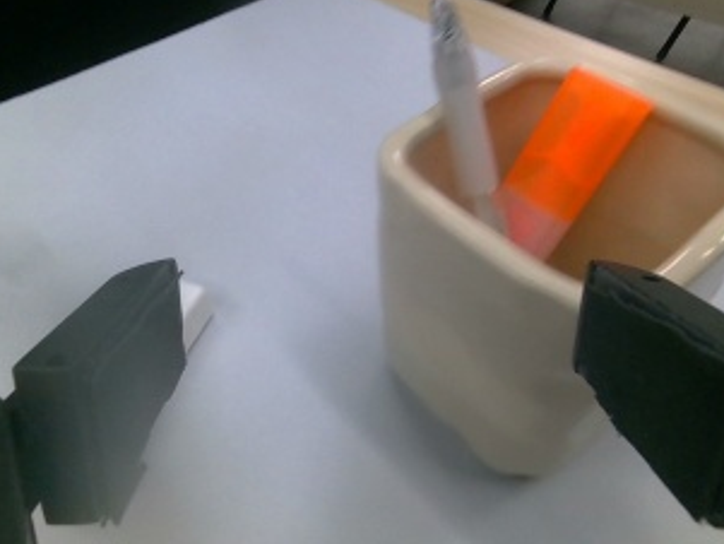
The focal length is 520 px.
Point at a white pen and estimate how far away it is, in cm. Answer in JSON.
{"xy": [475, 167], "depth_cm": 14.5}
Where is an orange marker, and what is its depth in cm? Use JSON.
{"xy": [595, 114], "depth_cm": 14.6}
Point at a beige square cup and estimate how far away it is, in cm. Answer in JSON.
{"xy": [482, 304], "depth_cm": 12.5}
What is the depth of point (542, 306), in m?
0.109
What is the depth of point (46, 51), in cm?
63.4
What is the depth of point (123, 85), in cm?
39.3
